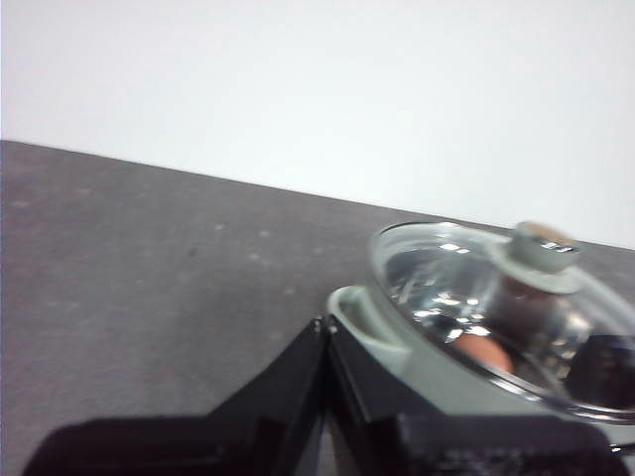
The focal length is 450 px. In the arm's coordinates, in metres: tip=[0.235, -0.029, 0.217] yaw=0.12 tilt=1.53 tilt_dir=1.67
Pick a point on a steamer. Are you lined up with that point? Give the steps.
Steamer: at (438, 383)
Spot straight below the gripper: below the image
Gap right in the image ≈ 0.095 m
Gap up in the image ≈ 0.104 m
Image right, in the arm's axes = (cos(yaw), sin(yaw)) = (cos(0.12), sin(0.12)) = (0.993, 0.120)
Image up, in the arm's axes = (-sin(yaw), cos(yaw)) = (-0.120, 0.993)
Move = gap right · image right + gap up · image up = 0.095 · (0.993, 0.120) + 0.104 · (-0.120, 0.993) = (0.082, 0.115) m
Target = tip + move = (0.235, -0.029) + (0.082, 0.115) = (0.317, 0.086) m
Distance to move = √(0.082² + 0.115²) = 0.141 m
Lined up (within 0.02 m)? 0.141 ≥ 0.02, so no
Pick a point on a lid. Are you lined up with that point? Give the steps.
Lid: at (467, 297)
Spot straight below the gripper: below the image
Gap right in the image ≈ 0.178 m
Gap up in the image ≈ 0.278 m
Image right, in the arm's axes = (cos(yaw), sin(yaw)) = (cos(0.12), sin(0.12)) = (0.993, 0.120)
Image up, in the arm's axes = (-sin(yaw), cos(yaw)) = (-0.120, 0.993)
Move = gap right · image right + gap up · image up = 0.178 · (0.993, 0.120) + 0.278 · (-0.120, 0.993) = (0.143, 0.297) m
Target = tip + move = (0.235, -0.029) + (0.143, 0.297) = (0.378, 0.268) m
Distance to move = √(0.143² + 0.297²) = 0.330 m
Lined up (within 0.02 m)? 0.330 ≥ 0.02, so no
